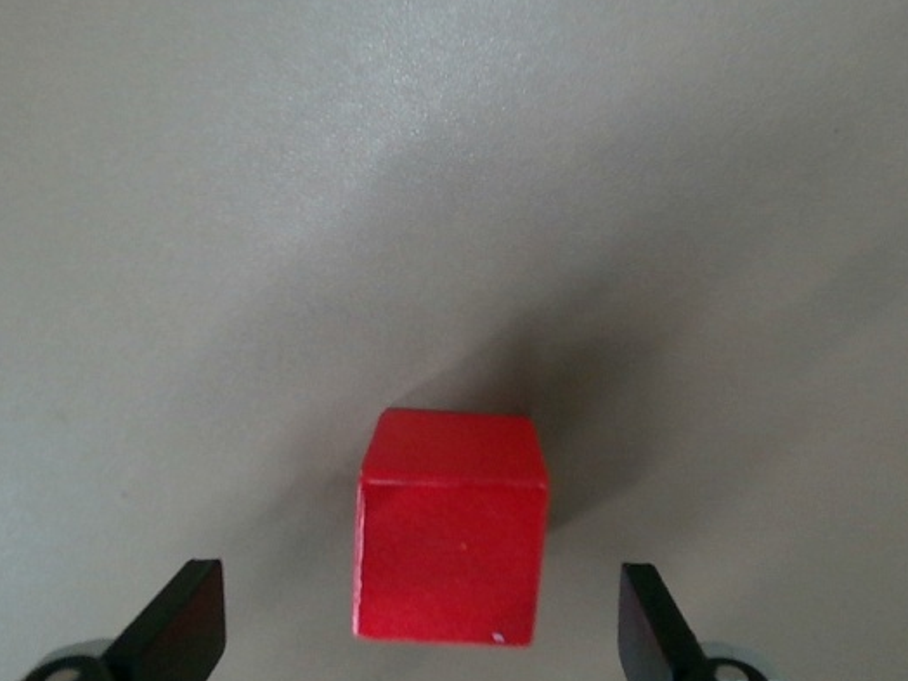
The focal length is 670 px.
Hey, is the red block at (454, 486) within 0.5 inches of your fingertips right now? No
